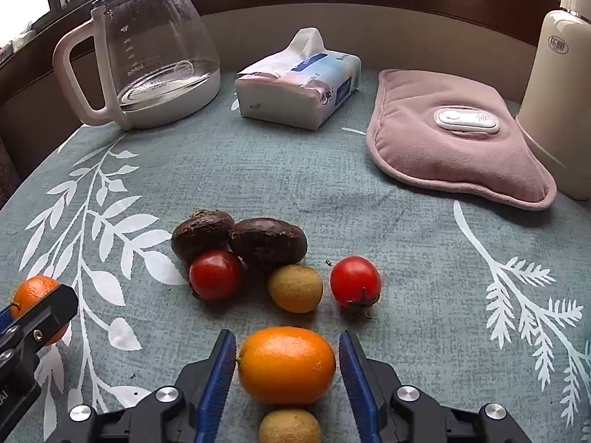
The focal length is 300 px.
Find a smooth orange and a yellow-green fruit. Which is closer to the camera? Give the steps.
Smooth orange: at (286, 364), depth ≈ 11.1 cm
Yellow-green fruit: at (294, 287), depth ≈ 14.5 cm
Compare the depths: 11.1 < 14.5
Closer: smooth orange
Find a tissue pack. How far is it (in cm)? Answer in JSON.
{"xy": [300, 85], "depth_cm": 23.3}
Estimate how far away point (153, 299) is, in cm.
16.9
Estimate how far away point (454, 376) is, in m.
0.126
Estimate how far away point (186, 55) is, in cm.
27.8
